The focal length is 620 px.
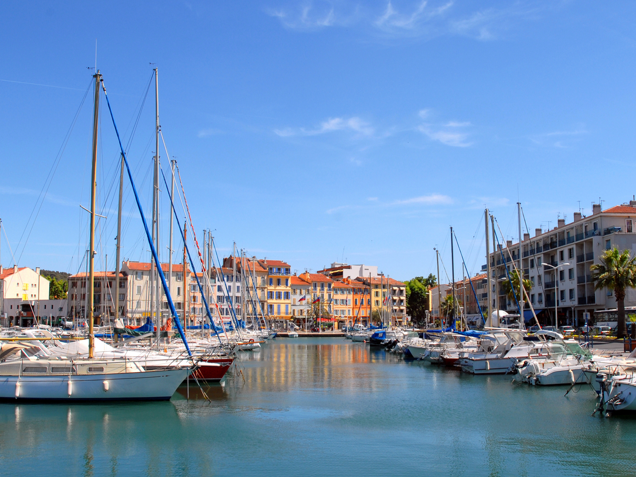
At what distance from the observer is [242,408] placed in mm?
30212

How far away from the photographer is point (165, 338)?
162 feet

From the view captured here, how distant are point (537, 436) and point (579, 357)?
16.3 m

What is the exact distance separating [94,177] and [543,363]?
90.4ft

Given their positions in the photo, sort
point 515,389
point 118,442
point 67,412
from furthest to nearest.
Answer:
point 515,389 → point 67,412 → point 118,442

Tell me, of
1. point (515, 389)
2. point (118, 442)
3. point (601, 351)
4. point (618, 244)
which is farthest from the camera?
point (618, 244)

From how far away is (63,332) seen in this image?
66.2 meters

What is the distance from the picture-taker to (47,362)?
1195 inches

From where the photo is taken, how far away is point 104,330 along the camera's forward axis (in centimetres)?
6013

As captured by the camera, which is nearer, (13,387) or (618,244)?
(13,387)

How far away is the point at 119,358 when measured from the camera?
32.0 meters

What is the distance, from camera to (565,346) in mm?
40459

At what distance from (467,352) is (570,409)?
2075 cm

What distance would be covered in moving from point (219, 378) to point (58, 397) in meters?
10.0

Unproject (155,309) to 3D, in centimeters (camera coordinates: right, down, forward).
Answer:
(-1137, 501, 4403)

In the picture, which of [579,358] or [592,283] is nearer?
[579,358]

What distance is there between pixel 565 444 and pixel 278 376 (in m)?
27.4

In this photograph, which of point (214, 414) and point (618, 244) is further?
point (618, 244)

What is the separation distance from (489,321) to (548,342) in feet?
50.7

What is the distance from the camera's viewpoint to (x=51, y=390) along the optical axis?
29.8m

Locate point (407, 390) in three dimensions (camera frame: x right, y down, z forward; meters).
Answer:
(5.50, 9.37, 37.88)

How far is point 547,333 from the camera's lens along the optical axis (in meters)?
44.4

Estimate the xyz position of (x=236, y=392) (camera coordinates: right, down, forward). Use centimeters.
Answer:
(-470, 892, 3611)
